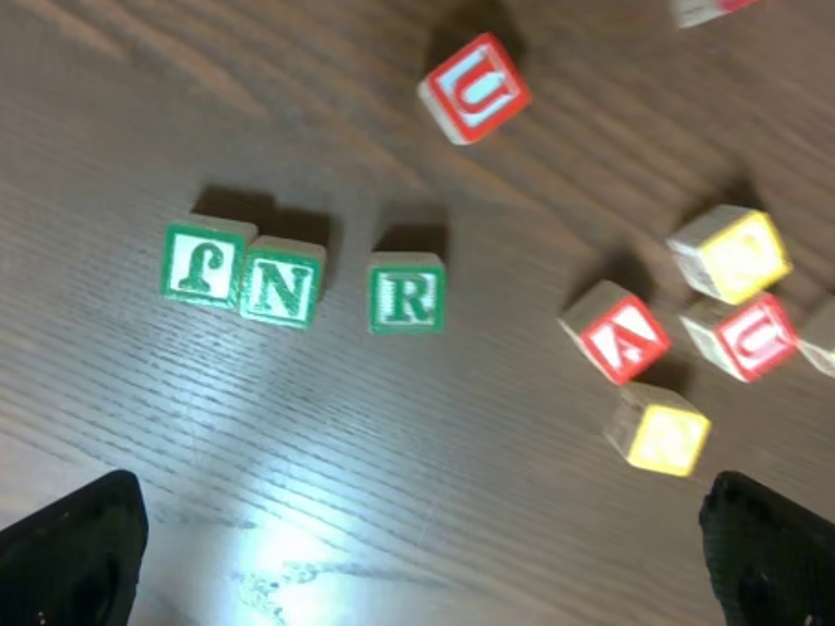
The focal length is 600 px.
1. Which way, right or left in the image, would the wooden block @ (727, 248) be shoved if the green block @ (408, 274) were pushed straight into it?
right
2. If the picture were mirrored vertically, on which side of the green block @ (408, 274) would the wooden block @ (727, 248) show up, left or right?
right
